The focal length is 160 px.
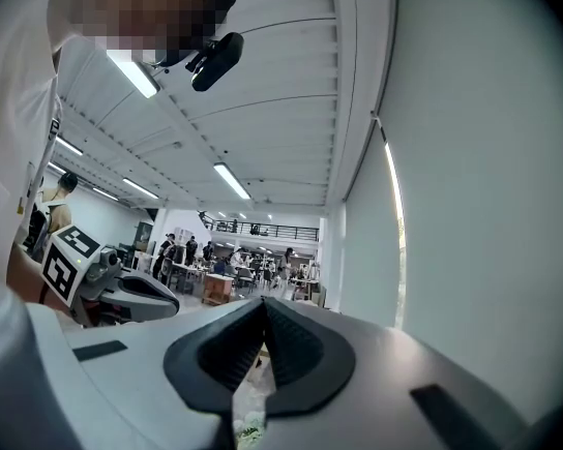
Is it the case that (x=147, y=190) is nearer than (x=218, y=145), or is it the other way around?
(x=218, y=145)

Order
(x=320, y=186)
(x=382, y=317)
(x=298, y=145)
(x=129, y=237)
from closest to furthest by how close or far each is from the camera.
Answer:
(x=382, y=317)
(x=298, y=145)
(x=320, y=186)
(x=129, y=237)

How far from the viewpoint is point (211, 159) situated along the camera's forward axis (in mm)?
2295

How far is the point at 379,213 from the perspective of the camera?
3.912 feet

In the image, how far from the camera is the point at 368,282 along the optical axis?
1.241 metres

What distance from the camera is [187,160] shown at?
2.510 m

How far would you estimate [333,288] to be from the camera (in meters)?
2.358

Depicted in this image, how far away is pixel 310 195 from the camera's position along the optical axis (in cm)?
338.9

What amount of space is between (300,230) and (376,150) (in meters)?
4.420

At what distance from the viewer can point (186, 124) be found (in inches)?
63.70

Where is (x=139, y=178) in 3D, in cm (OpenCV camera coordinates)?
(-387.6, -129.0, 319.3)

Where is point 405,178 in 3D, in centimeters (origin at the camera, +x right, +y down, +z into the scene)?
(73.3, -26.8, 78.8)

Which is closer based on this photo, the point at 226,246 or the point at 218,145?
the point at 218,145

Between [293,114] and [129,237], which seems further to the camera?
[129,237]

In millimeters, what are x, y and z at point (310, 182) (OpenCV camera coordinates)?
(567, -802, 2909)

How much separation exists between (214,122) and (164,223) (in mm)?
3948

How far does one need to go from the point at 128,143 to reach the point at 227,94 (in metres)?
2.347

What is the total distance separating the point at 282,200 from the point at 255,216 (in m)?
1.607

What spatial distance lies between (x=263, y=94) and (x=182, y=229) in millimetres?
4671

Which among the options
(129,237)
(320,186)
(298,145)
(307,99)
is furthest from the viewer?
(129,237)

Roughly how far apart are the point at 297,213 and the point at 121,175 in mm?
5130

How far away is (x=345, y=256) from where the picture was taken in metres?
2.381

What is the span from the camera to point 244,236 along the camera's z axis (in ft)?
17.003
